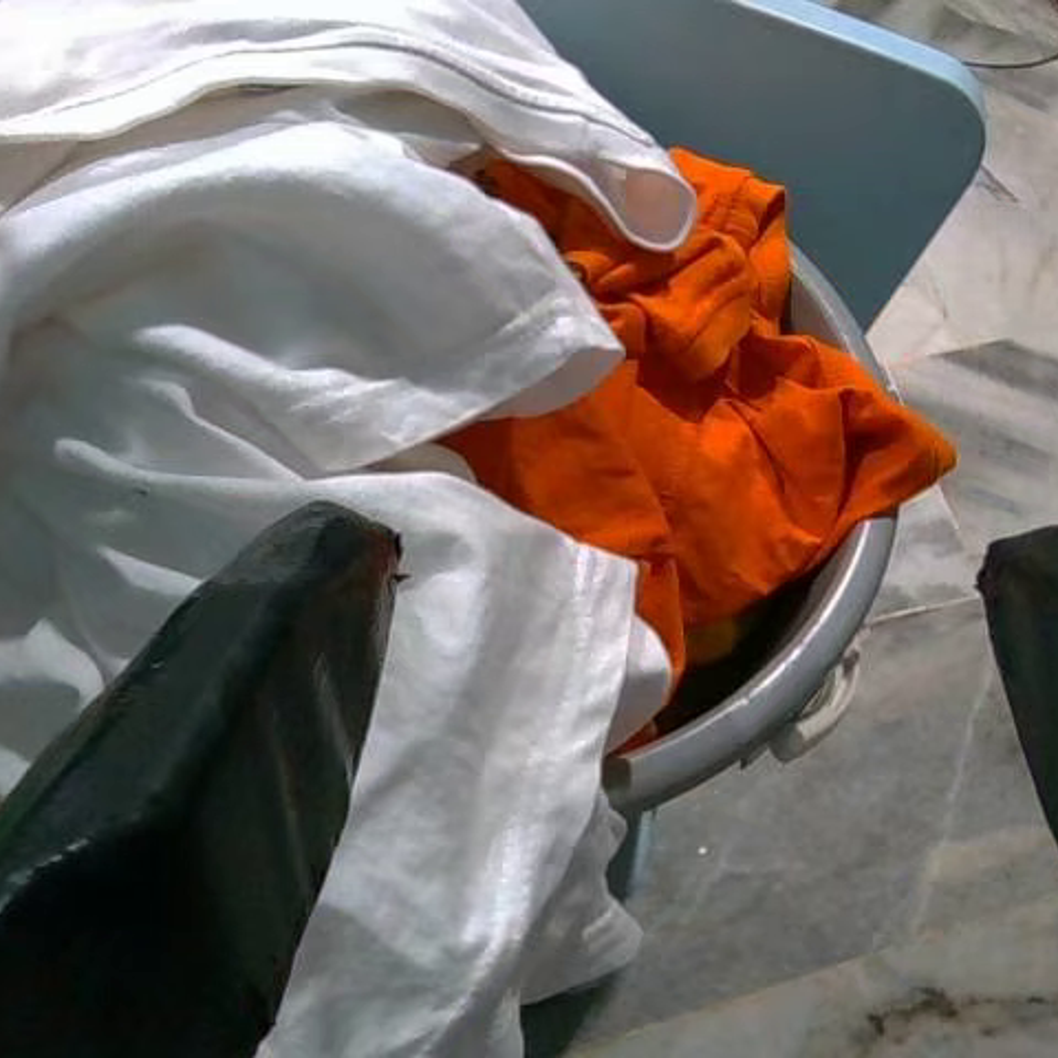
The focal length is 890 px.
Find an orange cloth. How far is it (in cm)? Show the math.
Pixel: (737, 446)
Opposite edges: (500, 164), (807, 570)
Size in pixels = √((807 - 500)² + (570 - 164)²) = 509 px
Real size ≈ 17.1 cm
Distance from the camera = focal length · real size / size in pixels = 890 · 17.1 / 509 = 29.9 cm
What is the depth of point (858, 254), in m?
0.449
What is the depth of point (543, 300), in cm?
23.0
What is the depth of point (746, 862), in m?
0.797
